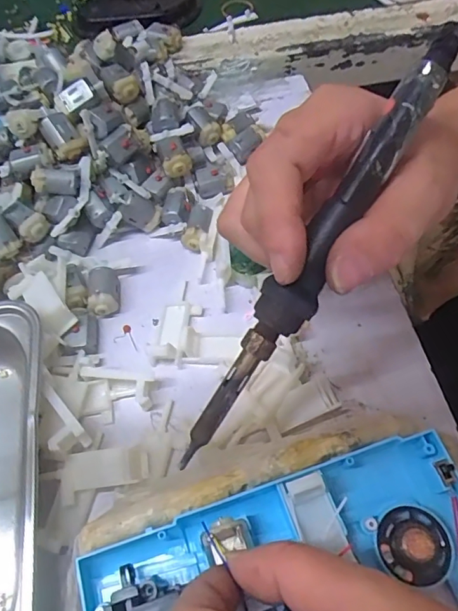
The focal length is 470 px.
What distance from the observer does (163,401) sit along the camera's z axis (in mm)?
264

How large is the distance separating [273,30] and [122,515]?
393 millimetres

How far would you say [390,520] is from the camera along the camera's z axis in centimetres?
20.4

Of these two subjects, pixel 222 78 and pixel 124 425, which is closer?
pixel 124 425

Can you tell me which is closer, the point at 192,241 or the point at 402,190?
the point at 402,190

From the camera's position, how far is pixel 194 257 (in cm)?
30.8

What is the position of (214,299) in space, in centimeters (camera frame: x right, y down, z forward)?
(-0.9, -0.4, 29.3)

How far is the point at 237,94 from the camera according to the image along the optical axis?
377 mm

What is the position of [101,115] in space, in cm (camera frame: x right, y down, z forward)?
(-8.3, -12.4, 29.9)

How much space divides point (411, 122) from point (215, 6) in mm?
349

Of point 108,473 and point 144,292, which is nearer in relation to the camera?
point 108,473

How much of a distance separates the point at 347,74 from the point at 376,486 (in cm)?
35.8

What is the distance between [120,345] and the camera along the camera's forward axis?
0.921 ft

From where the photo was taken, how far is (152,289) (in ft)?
0.99

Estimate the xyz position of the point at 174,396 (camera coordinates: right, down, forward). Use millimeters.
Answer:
(-31, 52, 266)

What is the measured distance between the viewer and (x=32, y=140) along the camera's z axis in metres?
0.29

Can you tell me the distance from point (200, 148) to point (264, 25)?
0.15 m

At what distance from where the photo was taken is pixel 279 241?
16.7 cm

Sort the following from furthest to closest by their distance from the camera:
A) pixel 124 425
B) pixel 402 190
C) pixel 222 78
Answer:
pixel 222 78
pixel 124 425
pixel 402 190

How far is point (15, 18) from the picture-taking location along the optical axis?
0.45m

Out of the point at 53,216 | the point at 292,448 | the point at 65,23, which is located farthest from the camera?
the point at 65,23

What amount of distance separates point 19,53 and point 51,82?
12.2 cm

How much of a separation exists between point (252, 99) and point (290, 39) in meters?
0.07
